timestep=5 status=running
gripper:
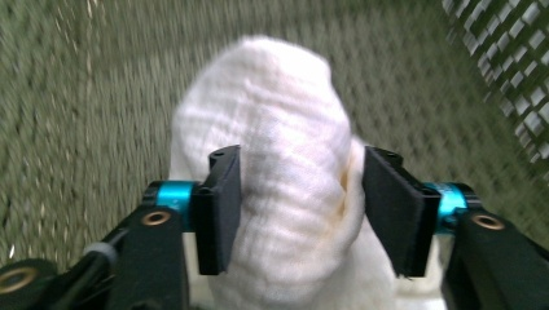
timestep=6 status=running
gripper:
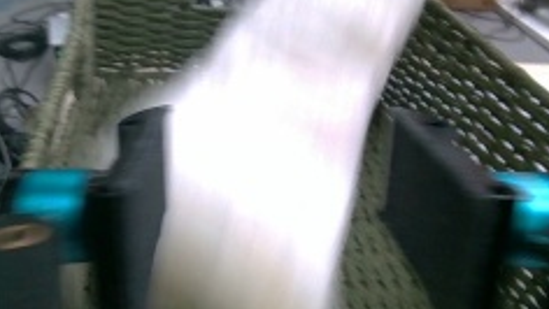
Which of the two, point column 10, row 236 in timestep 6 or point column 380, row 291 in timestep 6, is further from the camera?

That would be point column 380, row 291 in timestep 6.

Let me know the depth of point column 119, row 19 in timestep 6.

Somewhere near 0.408 m.

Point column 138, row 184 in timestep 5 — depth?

Its depth is about 0.162 m.

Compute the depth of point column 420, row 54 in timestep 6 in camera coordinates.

About 0.382 m from the camera.

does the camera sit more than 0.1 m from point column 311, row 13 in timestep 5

Yes.

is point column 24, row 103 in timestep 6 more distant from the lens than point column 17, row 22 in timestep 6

No.

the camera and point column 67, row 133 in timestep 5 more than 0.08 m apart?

Yes.

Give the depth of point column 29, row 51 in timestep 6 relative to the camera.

Roughly 1.725 m from the viewpoint.

